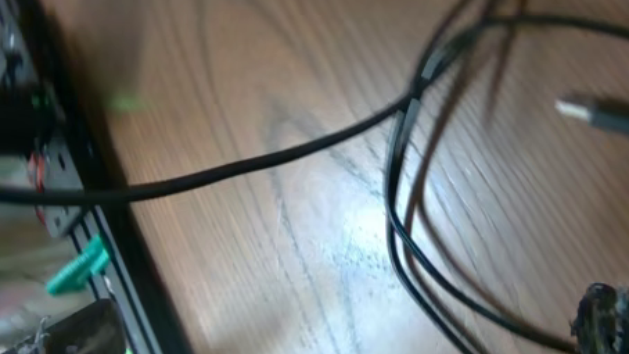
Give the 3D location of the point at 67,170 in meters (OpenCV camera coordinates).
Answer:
(-0.201, -0.006, 0.376)

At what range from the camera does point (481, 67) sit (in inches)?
8.07

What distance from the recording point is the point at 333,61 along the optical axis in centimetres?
25.1

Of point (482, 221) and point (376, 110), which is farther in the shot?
point (376, 110)

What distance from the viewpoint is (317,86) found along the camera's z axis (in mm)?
259

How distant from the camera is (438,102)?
0.714 feet

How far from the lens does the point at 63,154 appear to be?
37.6cm

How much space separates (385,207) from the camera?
0.775 ft

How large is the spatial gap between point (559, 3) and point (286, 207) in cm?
17.8

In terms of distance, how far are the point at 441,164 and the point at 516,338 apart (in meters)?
0.087

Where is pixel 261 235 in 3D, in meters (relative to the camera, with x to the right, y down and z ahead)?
(-0.034, 0.037, 0.290)

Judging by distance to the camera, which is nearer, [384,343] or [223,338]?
[384,343]

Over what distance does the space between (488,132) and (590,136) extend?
0.139 feet

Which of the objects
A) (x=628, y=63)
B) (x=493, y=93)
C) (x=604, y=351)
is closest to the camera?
(x=604, y=351)

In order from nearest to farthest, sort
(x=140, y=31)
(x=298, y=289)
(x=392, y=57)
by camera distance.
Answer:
(x=392, y=57)
(x=298, y=289)
(x=140, y=31)

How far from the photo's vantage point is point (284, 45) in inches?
10.65

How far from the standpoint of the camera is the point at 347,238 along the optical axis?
0.828 feet

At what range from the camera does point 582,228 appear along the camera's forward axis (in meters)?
0.184

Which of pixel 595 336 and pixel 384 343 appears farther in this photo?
pixel 384 343

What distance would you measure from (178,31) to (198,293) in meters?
0.188

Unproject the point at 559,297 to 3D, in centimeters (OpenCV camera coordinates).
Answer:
(10.7, 5.3, 19.1)

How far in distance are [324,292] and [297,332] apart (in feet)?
0.116

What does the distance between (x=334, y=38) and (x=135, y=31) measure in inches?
7.33
